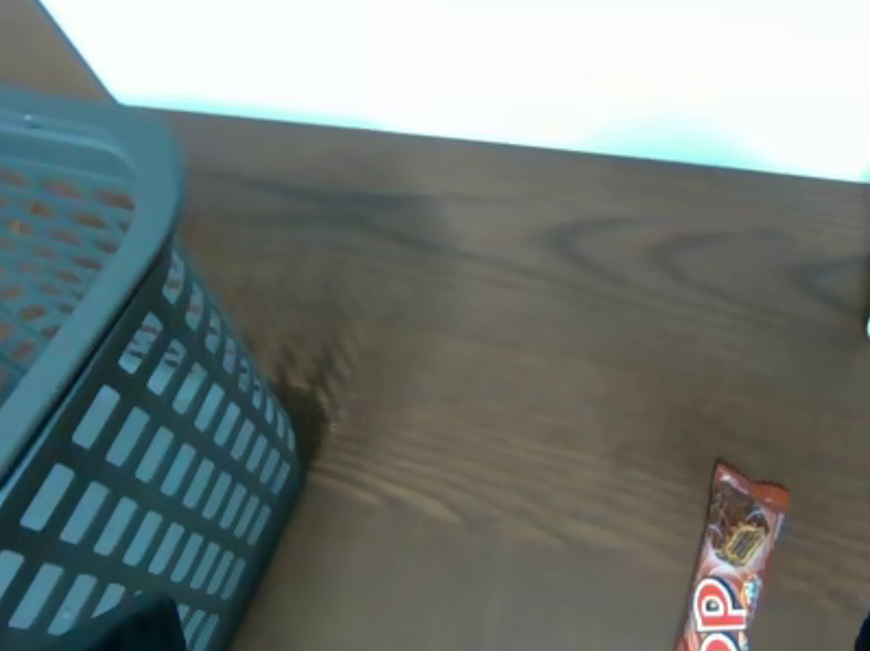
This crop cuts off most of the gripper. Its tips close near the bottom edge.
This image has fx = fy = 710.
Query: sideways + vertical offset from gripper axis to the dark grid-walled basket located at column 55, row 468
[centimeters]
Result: 18.0 centimeters to the left and 8.0 centimeters down
